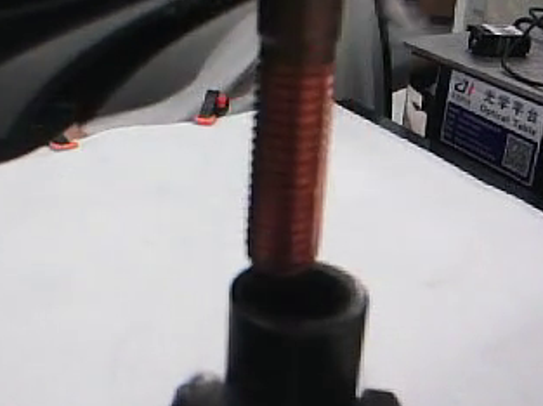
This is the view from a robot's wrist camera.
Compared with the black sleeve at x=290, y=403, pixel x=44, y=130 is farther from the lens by 0.029 m.
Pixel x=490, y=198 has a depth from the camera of 0.609 m.
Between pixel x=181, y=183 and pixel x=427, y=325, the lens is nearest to pixel x=427, y=325.
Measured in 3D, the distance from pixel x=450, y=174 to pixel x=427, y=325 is 0.213 m.
